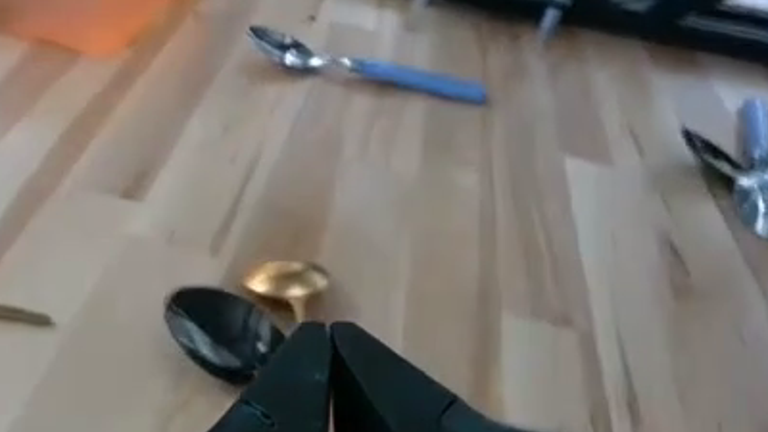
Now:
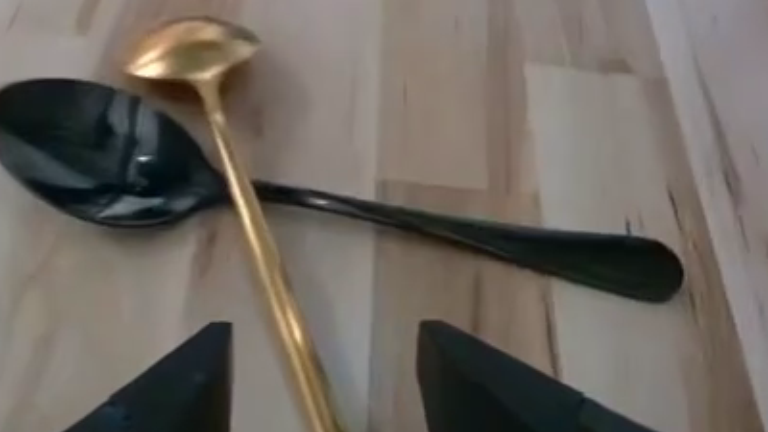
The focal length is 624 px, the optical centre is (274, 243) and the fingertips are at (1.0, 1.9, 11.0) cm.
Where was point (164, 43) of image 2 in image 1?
[270, 270]
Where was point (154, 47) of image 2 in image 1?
[263, 272]
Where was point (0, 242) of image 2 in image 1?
[157, 388]
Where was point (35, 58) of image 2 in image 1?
[182, 267]
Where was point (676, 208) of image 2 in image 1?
[593, 422]
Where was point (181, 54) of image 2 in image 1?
[280, 279]
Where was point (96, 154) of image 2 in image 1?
[240, 343]
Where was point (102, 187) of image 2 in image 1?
[244, 365]
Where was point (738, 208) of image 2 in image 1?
[635, 426]
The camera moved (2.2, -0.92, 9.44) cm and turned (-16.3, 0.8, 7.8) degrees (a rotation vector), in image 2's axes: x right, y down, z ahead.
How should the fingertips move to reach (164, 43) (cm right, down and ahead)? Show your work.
In image 1: (270, 270)
Lens distortion: small
Without the rotation = (270, 270) rotated by (16.3, -0.8, -7.8) degrees = (252, 91)
Disparity in x = 252 - 164 = 88 px
Pixels from centre = 252 - 274 = -22 px
Depth = (focal length × move right - pixels from centre × move ahead) / disparity = (624 × 2.2 - (-22) × 9.44) / 88 = (1372.8 - (-207.68)) / 88 = 1580.48 / 88 = 18.0 cm
Right of the camera = (x - centre x) × depth / focal length = (164 - 274) × 18.0 / 624 = -3.2 cm
Down from the camera = (y - centre y) × depth / focal length = (43 - 243) × 18.0 / 624 = -5.8 cm
Offset = (right, down, depth) - fingertips = (-3.2, -5.8, 18.0) - (1.0, 1.9, 11.0) = (-4.2, -7.7, 7.0) cm
Between the fingers? no
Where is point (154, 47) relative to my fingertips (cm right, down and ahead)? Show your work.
In image 1: (263, 272)
Lens distortion: small
Without the rotation = (263, 272) rotated by (16.3, -0.8, -7.8) degrees = (246, 94)
Disparity in x = 246 - 154 = 92 px
Pixels from centre = 246 - 274 = -28 px
Depth = (focal length × move right - pixels from centre × move ahead) / disparity = (624 × 2.2 - (-28) × 9.44) / 92 = (1372.8 - (-264.32)) / 92 = 1637.12 / 92 = 17.8 cm
Right of the camera = (x - centre x) × depth / focal length = (154 - 274) × 17.8 / 624 = -3.4 cm
Down from the camera = (y - centre y) × depth / focal length = (47 - 243) × 17.8 / 624 = -5.6 cm
Offset = (right, down, depth) - fingertips = (-3.4, -5.6, 17.8) - (1.0, 1.9, 11.0) = (-4.4, -7.5, 6.8) cm
Between the fingers? no
